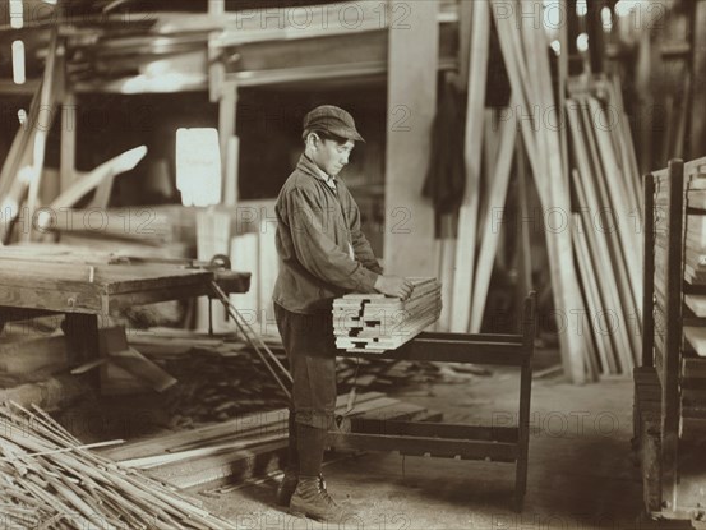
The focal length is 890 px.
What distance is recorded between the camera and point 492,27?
24.3 feet

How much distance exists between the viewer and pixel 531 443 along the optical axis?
533 cm

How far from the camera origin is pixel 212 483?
4538 mm

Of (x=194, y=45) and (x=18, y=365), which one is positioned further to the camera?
(x=194, y=45)

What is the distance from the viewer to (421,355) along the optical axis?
4.28 metres

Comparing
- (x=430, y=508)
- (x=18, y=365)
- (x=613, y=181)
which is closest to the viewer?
(x=430, y=508)

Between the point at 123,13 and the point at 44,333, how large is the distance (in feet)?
13.4

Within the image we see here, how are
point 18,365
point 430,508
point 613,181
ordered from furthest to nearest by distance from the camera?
point 613,181, point 18,365, point 430,508

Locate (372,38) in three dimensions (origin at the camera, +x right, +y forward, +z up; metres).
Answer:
(0.17, 7.83, 1.99)

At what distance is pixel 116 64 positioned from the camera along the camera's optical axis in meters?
9.12

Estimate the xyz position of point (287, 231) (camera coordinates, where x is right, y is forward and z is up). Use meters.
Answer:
(-0.30, 4.08, 0.15)

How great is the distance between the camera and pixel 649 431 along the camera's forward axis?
3.62 m

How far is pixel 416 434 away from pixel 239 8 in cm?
544

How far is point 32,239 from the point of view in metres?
9.13

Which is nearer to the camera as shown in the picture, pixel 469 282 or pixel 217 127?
pixel 469 282

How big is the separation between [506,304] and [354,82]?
8.42 ft

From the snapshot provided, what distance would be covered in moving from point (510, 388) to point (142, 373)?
9.12 feet

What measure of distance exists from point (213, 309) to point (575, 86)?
12.9ft

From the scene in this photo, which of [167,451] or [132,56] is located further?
[132,56]

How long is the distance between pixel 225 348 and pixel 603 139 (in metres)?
3.46

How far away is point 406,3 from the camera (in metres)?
7.53

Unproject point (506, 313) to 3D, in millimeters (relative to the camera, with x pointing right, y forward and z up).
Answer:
(1453, 8409, -460)

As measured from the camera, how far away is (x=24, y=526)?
3.62 meters
